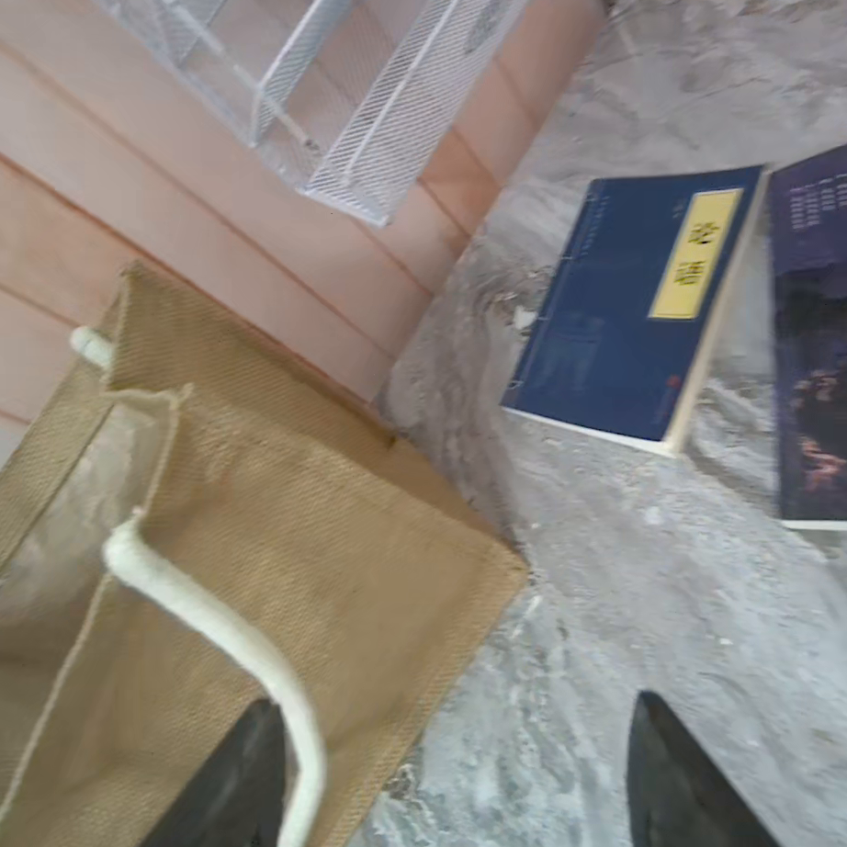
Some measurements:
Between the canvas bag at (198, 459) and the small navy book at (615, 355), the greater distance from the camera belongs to the small navy book.
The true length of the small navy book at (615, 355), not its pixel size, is 18.7 cm.
